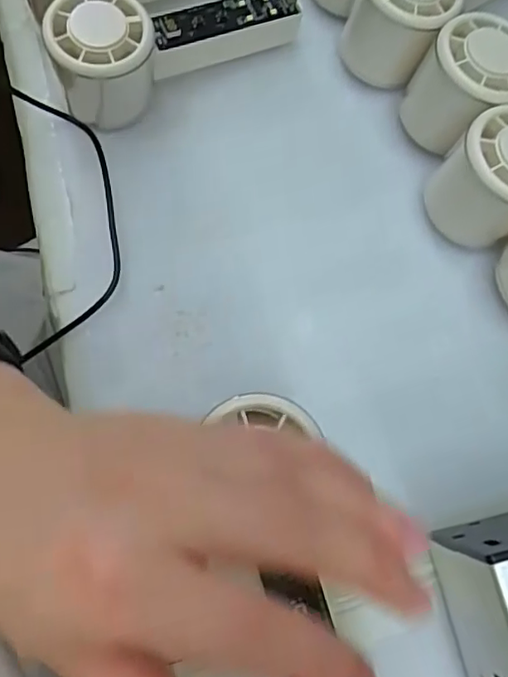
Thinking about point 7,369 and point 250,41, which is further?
point 250,41

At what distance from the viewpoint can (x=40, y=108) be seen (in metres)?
0.330

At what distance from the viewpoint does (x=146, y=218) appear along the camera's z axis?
320 mm

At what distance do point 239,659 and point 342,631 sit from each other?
0.029 m

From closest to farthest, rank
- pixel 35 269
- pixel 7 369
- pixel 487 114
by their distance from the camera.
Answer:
pixel 7 369 < pixel 487 114 < pixel 35 269

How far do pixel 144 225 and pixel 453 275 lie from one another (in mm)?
173

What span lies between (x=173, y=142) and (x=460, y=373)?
0.685 feet

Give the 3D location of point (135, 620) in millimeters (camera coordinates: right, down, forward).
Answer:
(-30, 71, 157)

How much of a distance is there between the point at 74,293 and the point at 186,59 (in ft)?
0.502

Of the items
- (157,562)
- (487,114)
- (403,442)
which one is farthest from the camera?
(403,442)

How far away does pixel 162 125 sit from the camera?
0.344 metres

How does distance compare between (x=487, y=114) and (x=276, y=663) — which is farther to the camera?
(x=487, y=114)

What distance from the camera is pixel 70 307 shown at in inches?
12.55

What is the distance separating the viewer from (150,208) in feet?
1.060

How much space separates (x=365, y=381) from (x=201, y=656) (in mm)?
182

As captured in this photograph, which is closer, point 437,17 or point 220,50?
point 437,17

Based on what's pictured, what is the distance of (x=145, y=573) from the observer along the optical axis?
0.157 meters

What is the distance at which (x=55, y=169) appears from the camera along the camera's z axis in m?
0.332

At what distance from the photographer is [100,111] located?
1.196 feet

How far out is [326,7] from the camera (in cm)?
35.8

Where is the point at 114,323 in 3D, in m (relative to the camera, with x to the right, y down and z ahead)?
(-0.074, -0.008, 0.313)

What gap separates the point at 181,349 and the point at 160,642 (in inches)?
6.85

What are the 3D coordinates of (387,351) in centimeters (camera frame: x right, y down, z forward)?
(7.1, 0.6, 31.5)
